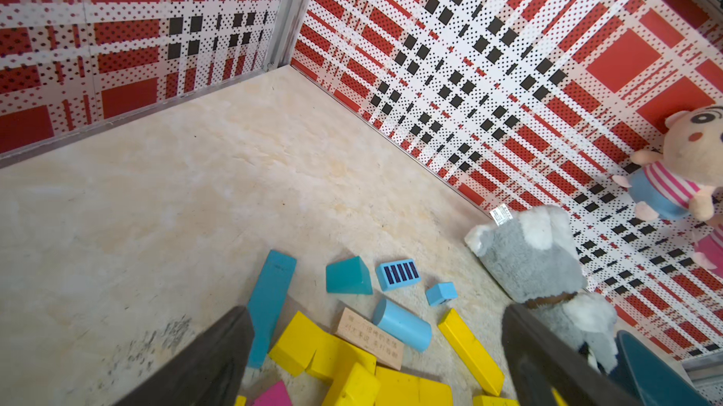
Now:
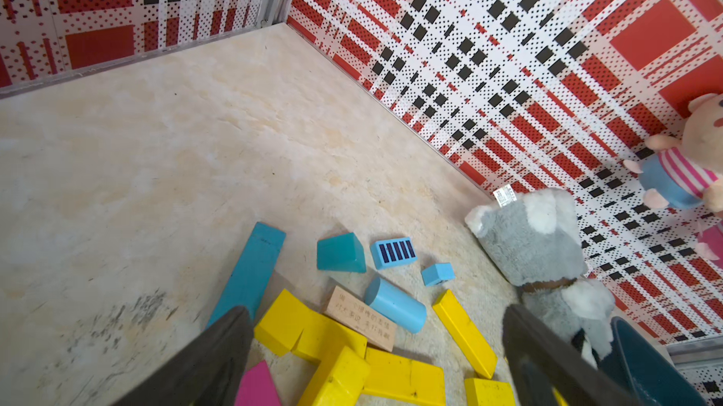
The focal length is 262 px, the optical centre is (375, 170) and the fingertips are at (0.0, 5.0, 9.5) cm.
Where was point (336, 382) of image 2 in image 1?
[348, 397]
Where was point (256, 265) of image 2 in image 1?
[271, 290]
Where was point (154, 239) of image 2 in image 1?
[180, 269]
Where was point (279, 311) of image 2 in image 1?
[294, 333]
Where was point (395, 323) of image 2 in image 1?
[402, 342]
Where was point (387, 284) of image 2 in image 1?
[393, 305]
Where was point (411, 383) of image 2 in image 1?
[420, 400]
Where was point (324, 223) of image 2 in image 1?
[332, 248]
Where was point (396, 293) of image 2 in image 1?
[402, 313]
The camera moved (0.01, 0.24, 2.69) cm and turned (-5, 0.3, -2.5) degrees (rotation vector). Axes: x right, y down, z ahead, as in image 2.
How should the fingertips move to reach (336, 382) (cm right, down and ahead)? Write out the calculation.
Same point in image 1: (348, 397)
Lens distortion: small
Without the rotation = (348, 397) rotated by (5, -0.3, 2.5) degrees = (340, 359)
Shift in y = 359 - 382 = -23 px
Pixels from centre = 359 - 170 = 189 px
Depth = (focal length * move down - pixels from centre * move ahead) / shift = (262 * 0.24 - 189 * 2.69) / (-23) = (62.88 - 508.41) / (-23) = -445.53 / (-23) = 19.4 cm
Right of the camera ~ -2.9 cm
Down from the camera ~ 14.7 cm
From the fingertips = (right, down, depth) - fingertips = (-2.9, 14.7, 19.4) - (0.0, 5.0, 9.5) = (-2.9, 9.7, 9.9) cm
If I closed now, would that point be between the fingertips? no
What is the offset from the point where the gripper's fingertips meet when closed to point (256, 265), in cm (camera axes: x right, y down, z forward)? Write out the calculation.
Same point in image 1: (271, 290)
Lens distortion: small
Without the rotation = (271, 290) rotated by (5, -0.3, 2.5) degrees = (269, 259)
Shift in x = 269 - 256 = 13 px
Pixels from centre = 269 - 375 = -106 px
Depth = (focal length * move right - pixels from centre * move ahead) / shift = (262 * 0.01 - (-106) * 2.69) / 13 = (2.62 - (-285.14)) / 13 = 287.76 / 13 = 22.1 cm
Right of the camera ~ -10.1 cm
Down from the camera ~ 7.5 cm
From the fingertips = (right, down, depth) - fingertips = (-10.1, 7.5, 22.1) - (0.0, 5.0, 9.5) = (-10.1, 2.5, 12.6) cm
If I closed now, would that point be between the fingertips? no
